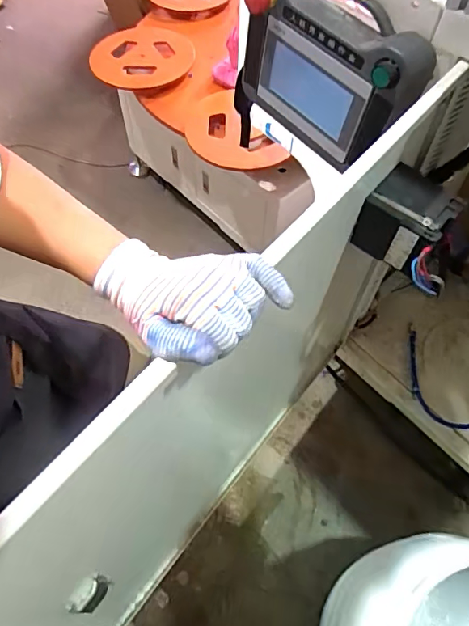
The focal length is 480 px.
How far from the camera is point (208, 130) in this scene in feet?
3.597

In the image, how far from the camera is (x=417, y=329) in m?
1.223

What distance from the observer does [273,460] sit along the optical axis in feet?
3.939

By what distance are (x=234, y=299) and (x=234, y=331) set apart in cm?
2.5

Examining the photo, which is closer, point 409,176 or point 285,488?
point 409,176

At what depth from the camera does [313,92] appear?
685 mm

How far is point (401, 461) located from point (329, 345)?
0.332m

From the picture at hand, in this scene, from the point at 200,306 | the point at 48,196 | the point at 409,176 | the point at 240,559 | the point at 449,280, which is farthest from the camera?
the point at 449,280

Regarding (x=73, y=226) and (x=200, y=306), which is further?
(x=73, y=226)

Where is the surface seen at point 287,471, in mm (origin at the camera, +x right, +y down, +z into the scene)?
(124, 369, 1205)

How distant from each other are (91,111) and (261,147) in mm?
1074

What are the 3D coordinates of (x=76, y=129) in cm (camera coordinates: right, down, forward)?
(-63.2, -73.7, 181.3)

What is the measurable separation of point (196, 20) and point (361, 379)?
3.685 ft

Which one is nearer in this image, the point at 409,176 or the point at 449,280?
the point at 409,176

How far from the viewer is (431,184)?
1.982 ft

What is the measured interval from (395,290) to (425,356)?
0.176m

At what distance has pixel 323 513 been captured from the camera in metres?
1.175

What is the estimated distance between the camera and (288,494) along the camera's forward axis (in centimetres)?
117.9

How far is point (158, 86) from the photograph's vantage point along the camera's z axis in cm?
113.5

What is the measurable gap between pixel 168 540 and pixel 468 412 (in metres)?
0.704

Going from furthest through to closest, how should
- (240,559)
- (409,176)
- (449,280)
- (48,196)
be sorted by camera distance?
1. (449,280)
2. (240,559)
3. (409,176)
4. (48,196)

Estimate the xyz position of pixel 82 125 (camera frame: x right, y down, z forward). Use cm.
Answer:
(-60.2, -74.4, 179.8)

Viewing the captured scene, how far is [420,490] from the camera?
118.8 centimetres
